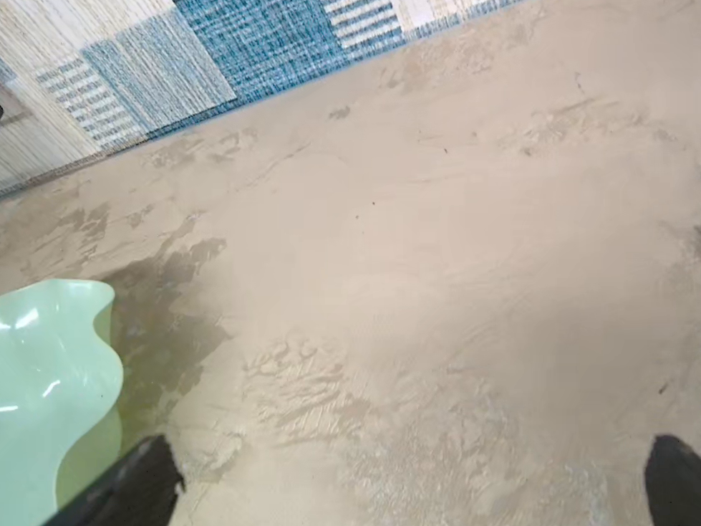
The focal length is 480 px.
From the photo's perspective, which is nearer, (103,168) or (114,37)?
(114,37)

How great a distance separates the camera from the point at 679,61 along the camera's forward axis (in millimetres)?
310

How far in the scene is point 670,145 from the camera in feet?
0.918

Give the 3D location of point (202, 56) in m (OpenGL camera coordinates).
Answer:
(-0.163, 0.217, -0.542)

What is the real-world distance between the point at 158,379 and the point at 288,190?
0.537 ft

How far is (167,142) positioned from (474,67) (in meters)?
0.354

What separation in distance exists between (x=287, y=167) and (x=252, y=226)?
0.062 metres

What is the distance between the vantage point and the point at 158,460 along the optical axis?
3.94 inches

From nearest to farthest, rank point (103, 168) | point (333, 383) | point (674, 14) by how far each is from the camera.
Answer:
point (333, 383)
point (674, 14)
point (103, 168)

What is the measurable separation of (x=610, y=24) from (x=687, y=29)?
59mm

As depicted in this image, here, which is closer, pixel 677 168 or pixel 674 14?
pixel 677 168

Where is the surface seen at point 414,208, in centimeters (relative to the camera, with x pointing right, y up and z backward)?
(4.8, 3.8, -34.9)

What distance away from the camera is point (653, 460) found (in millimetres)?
92

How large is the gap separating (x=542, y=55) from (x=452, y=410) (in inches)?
11.12

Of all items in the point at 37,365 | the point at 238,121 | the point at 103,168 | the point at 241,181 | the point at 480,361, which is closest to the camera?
the point at 480,361

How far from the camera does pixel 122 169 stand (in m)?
0.576

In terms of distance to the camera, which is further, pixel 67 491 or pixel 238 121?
pixel 238 121

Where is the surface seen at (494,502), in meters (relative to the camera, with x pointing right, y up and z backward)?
(0.068, -0.102, -0.231)

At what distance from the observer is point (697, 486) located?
7.8cm

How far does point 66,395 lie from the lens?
400mm

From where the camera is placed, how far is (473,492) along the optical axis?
0.237 m

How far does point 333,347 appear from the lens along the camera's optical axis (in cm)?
31.7

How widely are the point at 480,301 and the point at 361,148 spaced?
18.3 centimetres
